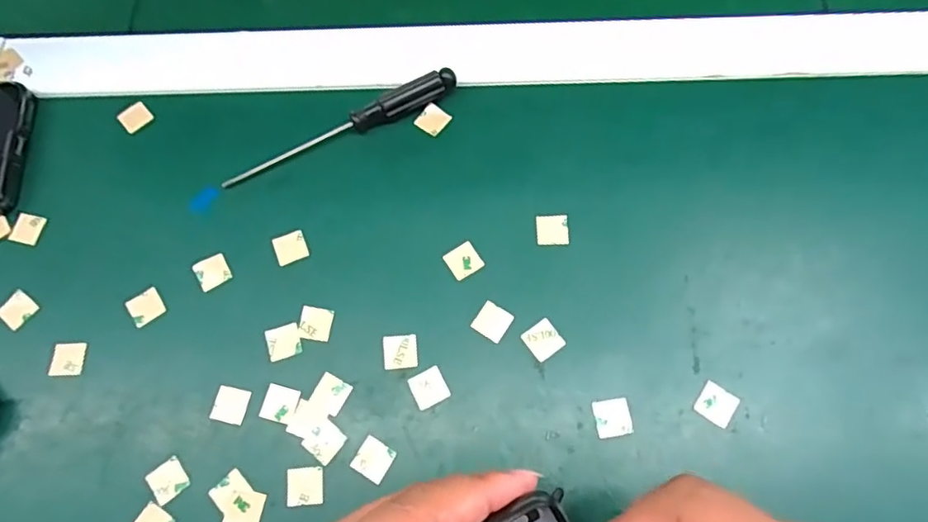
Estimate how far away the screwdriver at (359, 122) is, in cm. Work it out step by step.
Edges: (221, 186), (455, 76)
True size parallel to the image plane ≈ 13.7 cm
Apparent size = √((455 − 221)² + (186 − 76)²) = 259 px
Focal length ≈ 570 px
Distance = focal length × true size / apparent size = 570 × 13.7 / 259 = 30.2 cm
